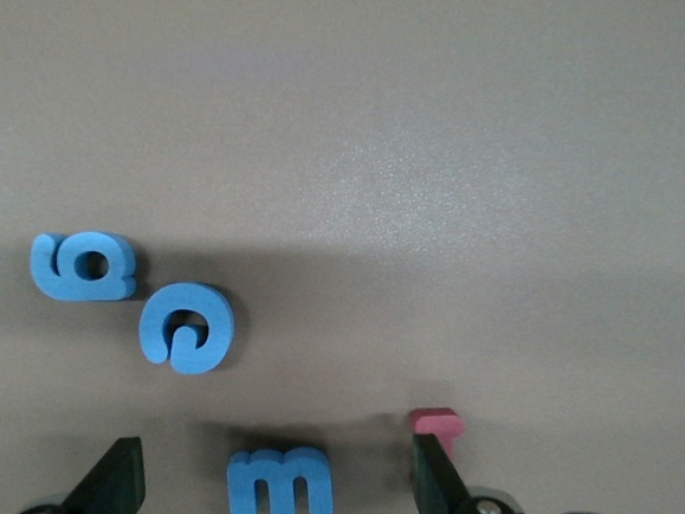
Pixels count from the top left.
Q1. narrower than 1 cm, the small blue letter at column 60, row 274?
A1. no

